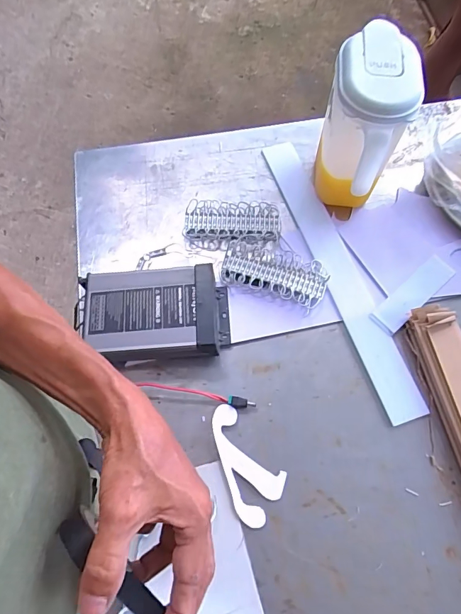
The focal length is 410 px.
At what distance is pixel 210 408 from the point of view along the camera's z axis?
1.652 ft

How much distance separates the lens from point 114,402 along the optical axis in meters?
0.29

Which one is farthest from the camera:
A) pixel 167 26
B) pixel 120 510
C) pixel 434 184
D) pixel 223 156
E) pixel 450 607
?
pixel 167 26

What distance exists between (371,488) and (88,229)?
0.51 m

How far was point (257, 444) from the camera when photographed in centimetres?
48.9

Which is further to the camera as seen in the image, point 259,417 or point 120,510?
point 259,417

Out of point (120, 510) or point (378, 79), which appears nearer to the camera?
point (120, 510)

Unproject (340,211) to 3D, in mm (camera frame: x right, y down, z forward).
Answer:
(165, -142, 608)

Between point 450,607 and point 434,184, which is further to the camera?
point 434,184

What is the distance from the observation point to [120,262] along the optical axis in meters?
0.58

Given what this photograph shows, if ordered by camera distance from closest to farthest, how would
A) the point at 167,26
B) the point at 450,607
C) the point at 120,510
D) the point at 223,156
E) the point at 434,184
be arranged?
the point at 120,510, the point at 450,607, the point at 434,184, the point at 223,156, the point at 167,26

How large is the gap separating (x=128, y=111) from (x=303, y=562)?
1714mm

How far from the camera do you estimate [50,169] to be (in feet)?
5.26

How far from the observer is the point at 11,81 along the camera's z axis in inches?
69.47

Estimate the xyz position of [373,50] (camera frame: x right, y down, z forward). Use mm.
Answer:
(166, -297, 472)

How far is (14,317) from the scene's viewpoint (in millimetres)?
321

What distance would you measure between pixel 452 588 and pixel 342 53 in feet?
2.02

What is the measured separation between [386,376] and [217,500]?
0.841 feet

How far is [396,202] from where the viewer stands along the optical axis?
62.3 cm

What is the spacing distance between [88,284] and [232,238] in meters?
0.21

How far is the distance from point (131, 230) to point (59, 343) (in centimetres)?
31.9

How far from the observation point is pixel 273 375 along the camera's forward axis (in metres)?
0.52

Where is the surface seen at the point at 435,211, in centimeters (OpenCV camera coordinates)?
(30.6, -14.2, 60.7)
